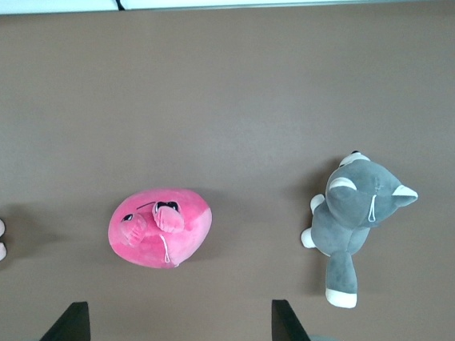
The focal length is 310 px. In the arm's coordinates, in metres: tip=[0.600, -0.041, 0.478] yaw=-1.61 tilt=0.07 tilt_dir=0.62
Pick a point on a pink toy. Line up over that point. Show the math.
Pink toy: at (159, 227)
Where the gripper would land: (201, 213)
Offset right in the image: about -0.064 m
Offset up in the image: about -0.013 m
Image right, in the arm's axes = (cos(yaw), sin(yaw)) = (cos(-1.61), sin(-1.61)) = (-0.039, -0.999)
Image up, in the arm's axes = (-sin(yaw), cos(yaw)) = (0.999, -0.039)
Move = offset right * image right + offset up * image up = -0.064 * (-0.039, -0.999) + (-0.013) * (0.999, -0.039) = (-0.010, 0.064) m
Goal = tip + move = (0.600, -0.041) + (-0.010, 0.064) = (0.590, 0.023) m
Distance to move = sqrt((-0.010)^2 + 0.064^2) = 0.065 m
Lined up already (within 0.02 m)? 0.065 >= 0.02, so no
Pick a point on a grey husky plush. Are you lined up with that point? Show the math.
Grey husky plush: at (365, 194)
Where the gripper would land: (201, 213)
Offset right in the image: about 0.260 m
Offset up in the image: about 0.033 m
Image right, in the arm's axes = (cos(yaw), sin(yaw)) = (cos(-1.61), sin(-1.61)) = (-0.039, -0.999)
Image up, in the arm's axes = (-sin(yaw), cos(yaw)) = (0.999, -0.039)
Move = offset right * image right + offset up * image up = 0.260 * (-0.039, -0.999) + 0.033 * (0.999, -0.039) = (0.023, -0.261) m
Goal = tip + move = (0.600, -0.041) + (0.023, -0.261) = (0.623, -0.302) m
Distance to move = sqrt(0.023^2 + (-0.261)^2) = 0.262 m
Lined up (within 0.02 m)? 0.262 >= 0.02, so no
